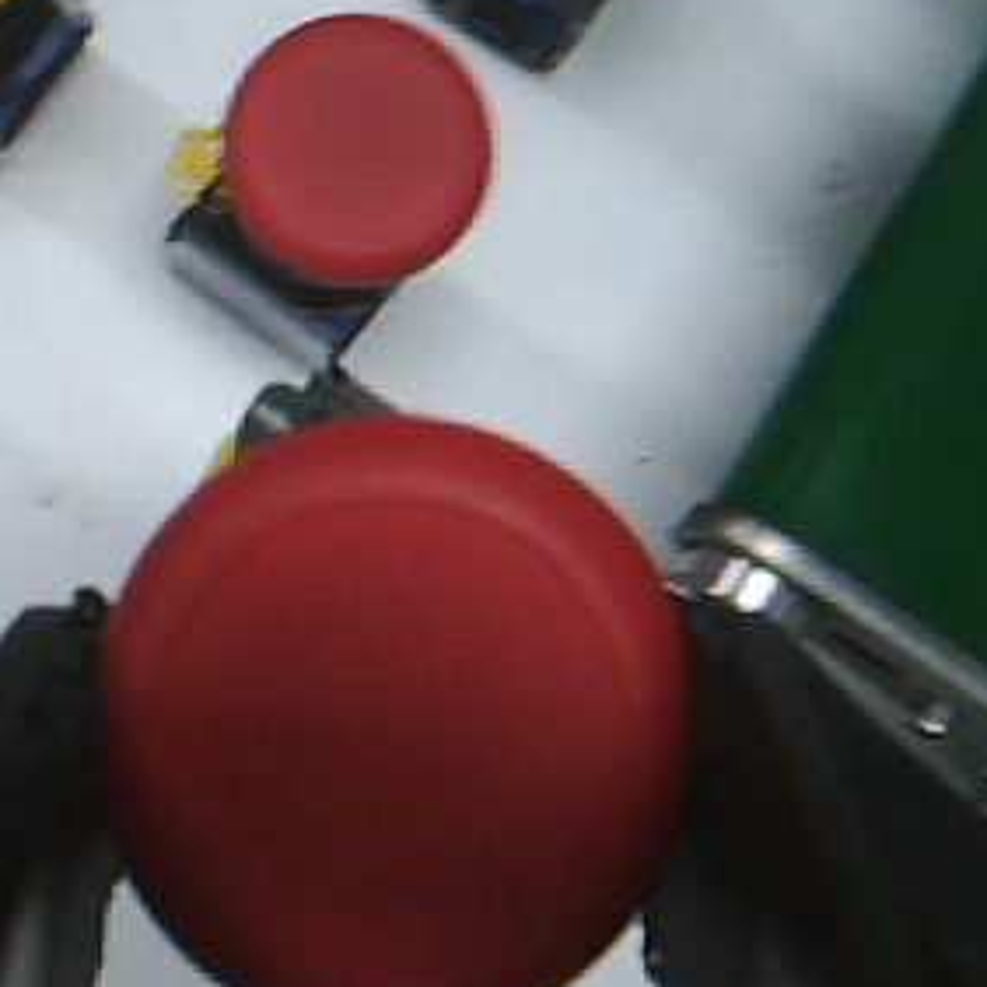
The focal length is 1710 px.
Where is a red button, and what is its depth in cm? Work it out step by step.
Pixel: (400, 729)
Edge pixels: (106, 726), (687, 726)
Size in pixels = 687 − 106 = 581 px
Physical size ≈ 3.8 cm
Depth = focal length × physical size ÷ size in pixels = 1710 × 3.8 ÷ 581 = 11.2 cm
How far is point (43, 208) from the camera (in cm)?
30.2
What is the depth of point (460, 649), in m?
0.111
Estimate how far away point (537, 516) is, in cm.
11.3
